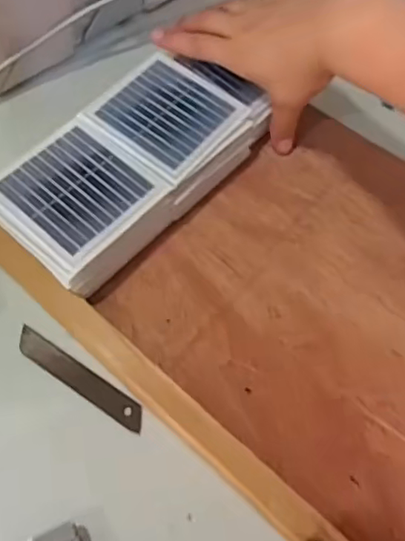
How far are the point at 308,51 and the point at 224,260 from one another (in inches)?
6.18

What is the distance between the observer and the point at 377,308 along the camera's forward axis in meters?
0.440

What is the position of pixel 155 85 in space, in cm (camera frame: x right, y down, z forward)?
(-3.7, -14.6, 44.8)

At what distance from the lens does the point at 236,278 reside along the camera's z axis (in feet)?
1.428

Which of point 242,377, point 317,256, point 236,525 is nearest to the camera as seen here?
point 236,525

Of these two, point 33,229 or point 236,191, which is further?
point 236,191

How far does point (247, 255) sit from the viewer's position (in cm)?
44.6

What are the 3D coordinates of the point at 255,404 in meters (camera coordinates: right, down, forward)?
(0.033, 0.086, 0.397)

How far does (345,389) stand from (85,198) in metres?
0.217

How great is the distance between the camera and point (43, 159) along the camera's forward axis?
40.3 cm

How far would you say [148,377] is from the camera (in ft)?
1.247

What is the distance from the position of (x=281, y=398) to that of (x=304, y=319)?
0.197 ft

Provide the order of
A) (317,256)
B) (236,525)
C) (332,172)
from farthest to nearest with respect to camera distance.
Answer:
(332,172), (317,256), (236,525)

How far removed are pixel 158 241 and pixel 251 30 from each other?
0.582 ft

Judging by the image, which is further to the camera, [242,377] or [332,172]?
[332,172]

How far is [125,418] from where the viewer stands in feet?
1.269

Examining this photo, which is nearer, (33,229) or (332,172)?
(33,229)

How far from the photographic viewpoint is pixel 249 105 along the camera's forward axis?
18.24 inches

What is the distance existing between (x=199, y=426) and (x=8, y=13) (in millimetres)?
340

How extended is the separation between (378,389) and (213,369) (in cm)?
11.1

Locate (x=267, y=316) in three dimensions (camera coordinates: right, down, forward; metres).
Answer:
(0.045, 0.031, 0.426)

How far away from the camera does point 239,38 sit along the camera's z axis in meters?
0.447

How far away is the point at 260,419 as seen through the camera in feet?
1.292
